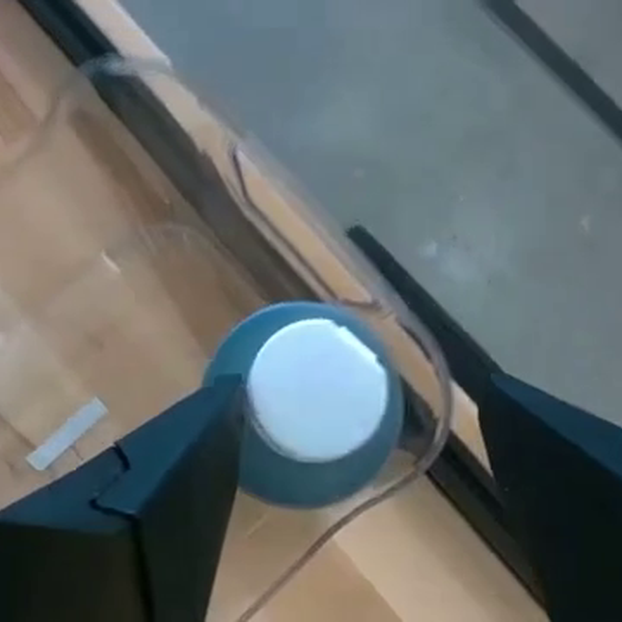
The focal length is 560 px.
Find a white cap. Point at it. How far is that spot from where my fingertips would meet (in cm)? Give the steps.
Where the fingertips would meet: at (376, 404), depth ~ 10.9 cm
White cap: at (315, 374), depth ~ 10.8 cm
Ahead = object depth - fingertip depth = 10.8 - 10.9 = -0.1 cm
Right of the fingertips ~ -1.2 cm
Down from the fingertips ~ -0.6 cm
Straight-line distance = sqrt(ahead**2 + right**2 + down**2) = sqrt((-0.1)**2 + (-1.2)**2 + (-0.6)**2) = 1.3 cm
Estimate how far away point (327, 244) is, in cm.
27.6
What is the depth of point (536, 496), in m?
0.086
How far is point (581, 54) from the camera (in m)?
1.416
